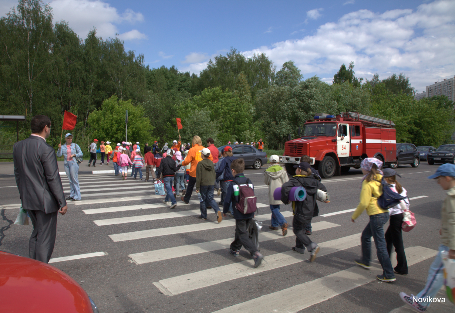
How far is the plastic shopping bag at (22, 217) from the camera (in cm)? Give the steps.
Opposite edges: (21, 206), (21, 225)
Real span ≈ 23.7 cm
Span in pixels = 225 - 206 = 19 px
Focal length ≈ 290 px
Depth = focal length * real span / span in pixels = 290 * 23.7 / 19 = 361.7 cm
